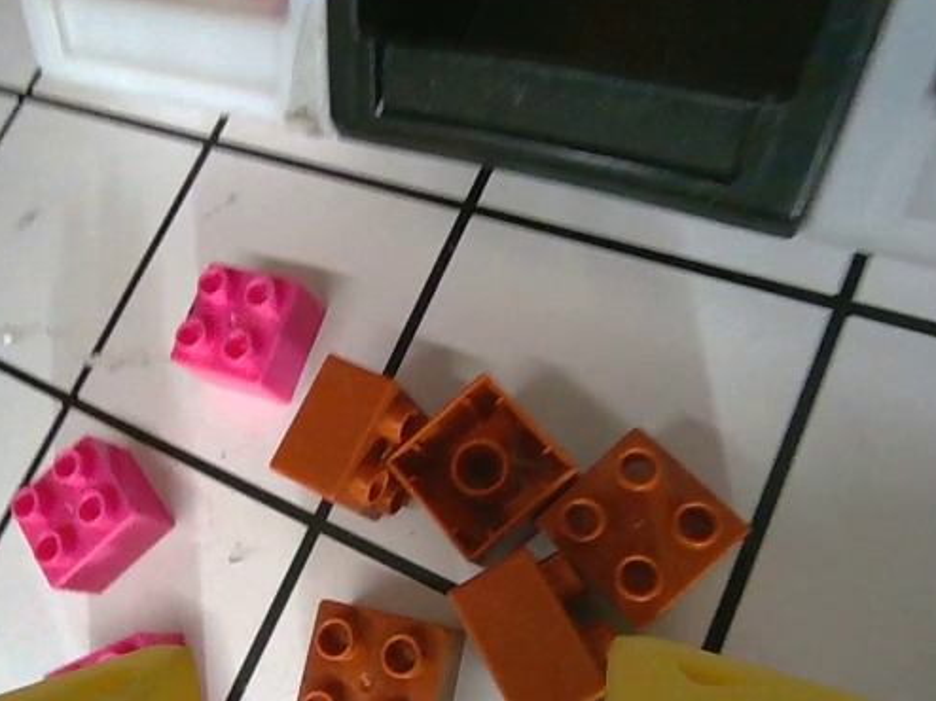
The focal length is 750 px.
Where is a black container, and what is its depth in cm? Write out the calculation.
Pixel: (671, 74)
Edge pixels: (332, 88), (855, 88)
Size in pixels = 855 - 332 = 523 px
Actual size ~ 11.9 cm
Depth = focal length * actual size / size in pixels = 750 * 11.9 / 523 = 17.1 cm
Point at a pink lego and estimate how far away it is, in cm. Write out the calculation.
Pixel: (90, 516)
Edge pixels: (38, 561), (139, 470)
Size in pixels = sqrt((139 - 38)**2 + (561 - 470)**2) = 136 px
Actual size ~ 3.6 cm
Depth = focal length * actual size / size in pixels = 750 * 3.6 / 136 = 19.9 cm
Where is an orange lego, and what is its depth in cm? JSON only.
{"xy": [379, 673], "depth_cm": 16.5}
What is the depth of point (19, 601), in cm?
22.6
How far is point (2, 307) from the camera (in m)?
0.267
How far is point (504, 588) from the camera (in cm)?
15.1
